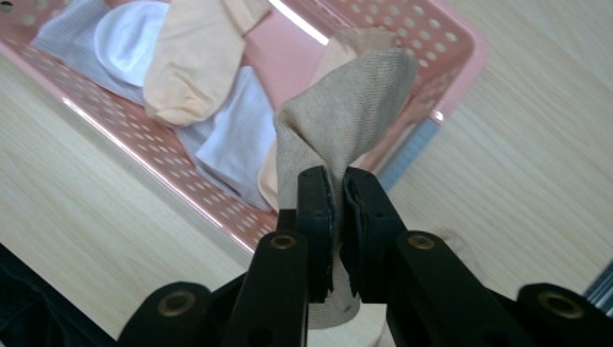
Input: how far the beige knitted fabric sock at (x=347, y=114) from the pink perforated plastic basket at (x=447, y=65)
Give it in cm.
Output: 19.4
Input: Give me the range from the camera to the pink perforated plastic basket at (x=447, y=65). Give it in cm.
Output: 24.1
Input: Can you tell if the beige knitted fabric sock at (x=347, y=114) is more than 4 cm away from the camera?
Output: Yes
Input: I need the actual distance from point (x=496, y=80) to point (x=318, y=156), not the on-screen one. Give it in cm.
Output: 27.7
Input: depth from camera for point (x=496, y=80)
Give it in cm.
Output: 29.1
Input: Is point (x=158, y=104) more distant from the camera than 40 cm?
Output: No
Input: I'm checking: point (x=104, y=126) further than 40 cm from the camera?
Output: No
Input: Depth estimate for point (x=318, y=156), please. Give it in cm.
Output: 9.2
